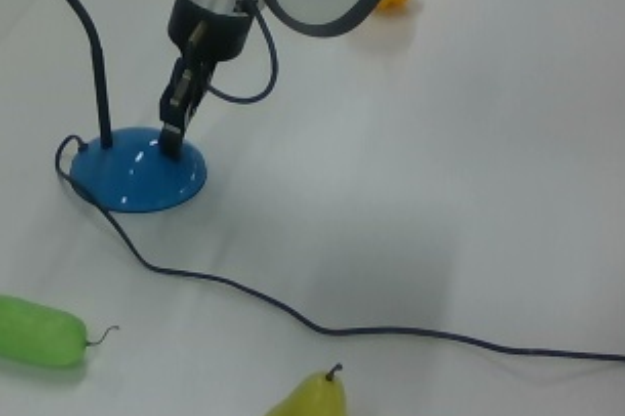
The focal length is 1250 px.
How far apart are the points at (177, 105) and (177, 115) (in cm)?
1.5
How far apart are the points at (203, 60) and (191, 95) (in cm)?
4.6
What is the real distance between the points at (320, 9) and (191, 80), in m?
0.207
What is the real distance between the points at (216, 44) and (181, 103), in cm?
6.3
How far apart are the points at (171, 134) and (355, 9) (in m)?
0.301
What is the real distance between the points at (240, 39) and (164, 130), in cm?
13.2
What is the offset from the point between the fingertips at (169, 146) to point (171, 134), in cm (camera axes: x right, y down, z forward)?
0.1, -1.0, -2.6
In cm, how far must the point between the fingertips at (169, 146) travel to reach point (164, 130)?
3.1
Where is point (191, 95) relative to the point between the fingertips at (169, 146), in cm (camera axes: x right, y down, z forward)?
1.9, -4.4, -7.6
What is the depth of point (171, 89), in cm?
118.6
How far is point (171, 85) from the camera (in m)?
1.183
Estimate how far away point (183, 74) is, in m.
1.148
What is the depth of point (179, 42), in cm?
113.5
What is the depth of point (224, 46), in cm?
112.6
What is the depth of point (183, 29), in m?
1.126
